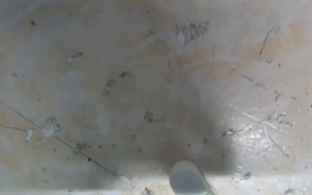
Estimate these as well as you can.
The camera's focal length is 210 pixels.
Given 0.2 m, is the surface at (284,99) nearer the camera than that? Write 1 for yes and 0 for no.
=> 1
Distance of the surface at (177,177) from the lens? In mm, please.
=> It's 103 mm away.
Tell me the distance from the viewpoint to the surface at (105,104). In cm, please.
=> It's 10.2 cm away.
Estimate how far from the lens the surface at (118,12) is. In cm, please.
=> The depth is 9.0 cm.
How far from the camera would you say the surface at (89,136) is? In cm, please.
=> I'd estimate 10.8 cm.
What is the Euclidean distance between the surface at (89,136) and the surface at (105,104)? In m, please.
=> approx 0.018 m
